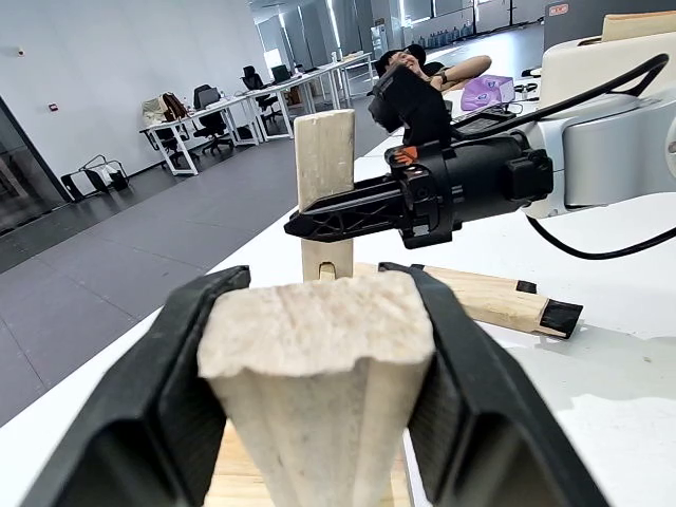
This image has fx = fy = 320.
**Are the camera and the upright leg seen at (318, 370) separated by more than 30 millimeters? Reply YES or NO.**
YES

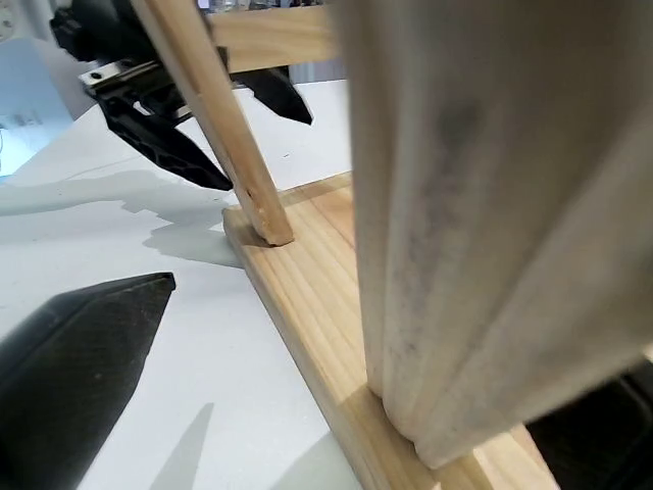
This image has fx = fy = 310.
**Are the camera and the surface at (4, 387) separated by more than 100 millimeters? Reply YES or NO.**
NO

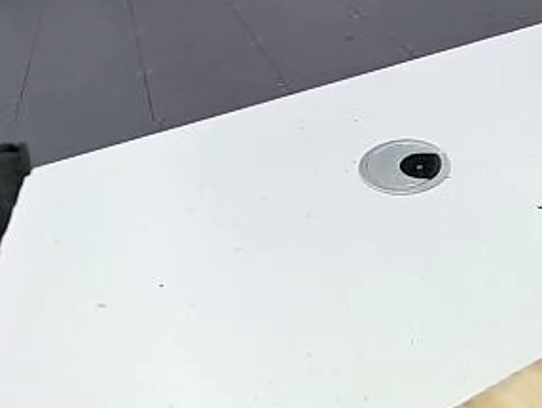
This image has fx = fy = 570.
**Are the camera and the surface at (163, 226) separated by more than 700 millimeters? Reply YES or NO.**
NO

